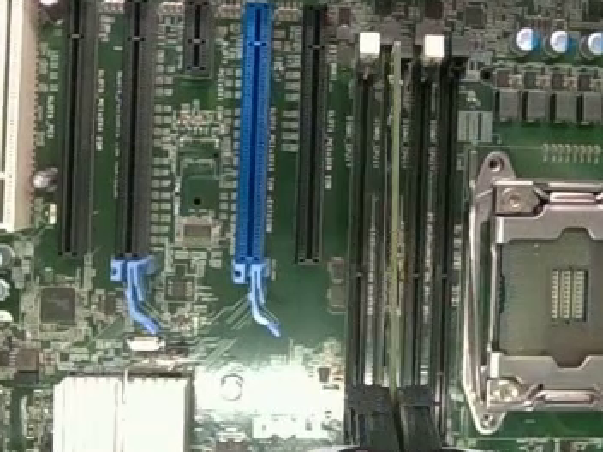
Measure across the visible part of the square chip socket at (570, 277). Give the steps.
True size: about 8.4 cm
Edges: (570, 180), (570, 410)
Apparent size = 410 - 180 = 230 px
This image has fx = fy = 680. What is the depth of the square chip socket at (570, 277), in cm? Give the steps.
Distance from the camera = focal length * true size / apparent size = 680 * 8.4 / 230 = 24.8 cm
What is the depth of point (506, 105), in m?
0.246
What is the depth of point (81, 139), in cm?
23.5
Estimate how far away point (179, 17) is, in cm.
24.1
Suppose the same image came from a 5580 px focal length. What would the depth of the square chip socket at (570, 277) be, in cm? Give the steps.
Distance from the camera = focal length * true size / apparent size = 5580 * 8.4 / 230 = 203.8 cm
